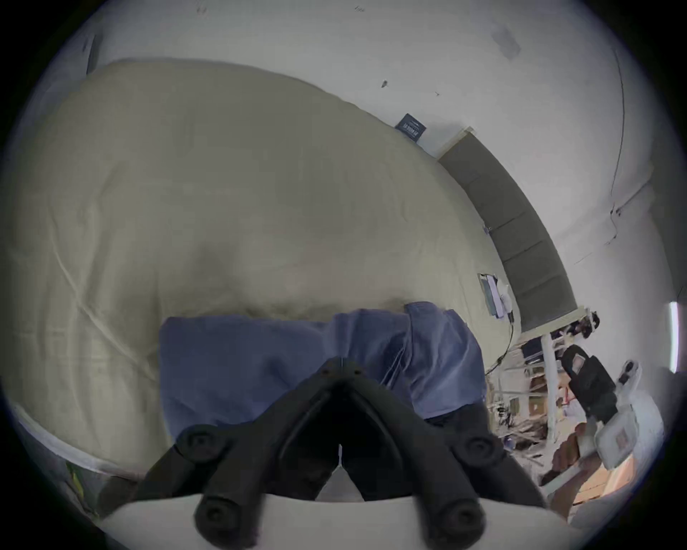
<question>Need to know the nearer one: point (472, 148) or point (396, 184).</question>
<answer>point (396, 184)</answer>
<question>Need to know the nearer one: point (523, 279) or point (374, 306).</question>
<answer>point (374, 306)</answer>
<question>Need to know the nearer one: point (269, 286) or point (491, 161).</question>
<answer>point (269, 286)</answer>
<question>What depth does the camera see point (365, 175) at (centimeters)? A rough figure will do. Leave out the unit.</question>
<answer>40</answer>
<question>So how far is point (269, 286) from point (523, 279) (centimeters)? A rough figure will do. Leave out the unit.</question>
<answer>97</answer>
<question>Say how far point (472, 148) is from point (374, 306). [centimeters] A rough figure will do. Leave out the unit.</question>
<answer>123</answer>
